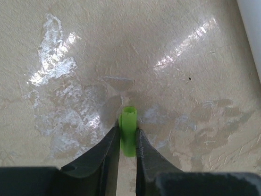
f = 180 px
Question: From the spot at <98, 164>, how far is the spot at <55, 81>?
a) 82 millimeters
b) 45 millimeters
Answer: a)

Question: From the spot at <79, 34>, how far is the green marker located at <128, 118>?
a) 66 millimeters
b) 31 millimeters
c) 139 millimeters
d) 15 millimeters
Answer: a)

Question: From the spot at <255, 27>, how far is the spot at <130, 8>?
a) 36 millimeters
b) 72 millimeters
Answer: b)

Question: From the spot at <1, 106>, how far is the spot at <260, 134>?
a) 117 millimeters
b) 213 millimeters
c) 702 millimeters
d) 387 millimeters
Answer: b)

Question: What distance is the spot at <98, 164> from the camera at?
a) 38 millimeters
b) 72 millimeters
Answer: b)

